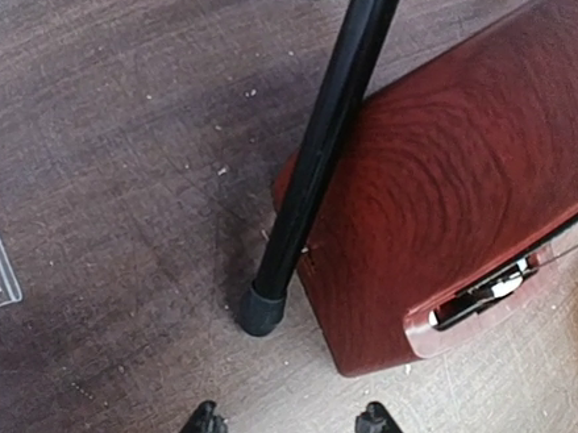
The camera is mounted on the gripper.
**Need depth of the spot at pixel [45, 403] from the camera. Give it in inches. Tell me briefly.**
The camera sees the spot at pixel [45, 403] at a depth of 6 in.

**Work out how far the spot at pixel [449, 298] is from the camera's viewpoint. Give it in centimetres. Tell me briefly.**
The distance between the lens and the spot at pixel [449, 298] is 12 cm.

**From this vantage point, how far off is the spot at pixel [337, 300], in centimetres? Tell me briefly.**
The z-distance from the camera to the spot at pixel [337, 300] is 17 cm.

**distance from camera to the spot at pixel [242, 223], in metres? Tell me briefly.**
From the viewpoint of this photo, the spot at pixel [242, 223] is 0.21 m away.

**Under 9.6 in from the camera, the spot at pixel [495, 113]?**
yes

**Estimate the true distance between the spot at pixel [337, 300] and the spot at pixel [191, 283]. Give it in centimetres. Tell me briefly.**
From the spot at pixel [337, 300] to the spot at pixel [191, 283] it is 7 cm.

